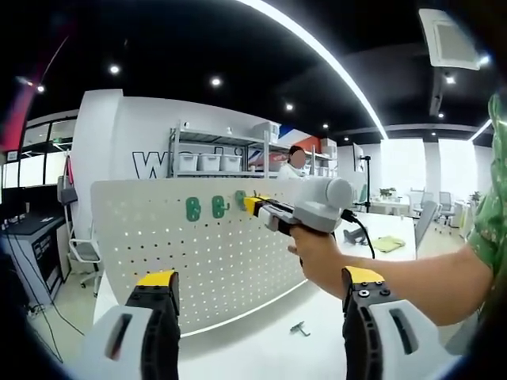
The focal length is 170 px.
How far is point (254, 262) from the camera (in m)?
0.388
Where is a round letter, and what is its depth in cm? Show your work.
Location: (192, 209)
Edges: (192, 197), (194, 221)
Apparent size = √((194 - 192)² + (221 - 197)²) = 24 px
True size ≈ 4.4 cm
Depth = focal length × true size / apparent size = 170 × 4.4 / 24 = 31.2 cm
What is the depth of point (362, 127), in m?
4.217
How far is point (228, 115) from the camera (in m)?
2.962
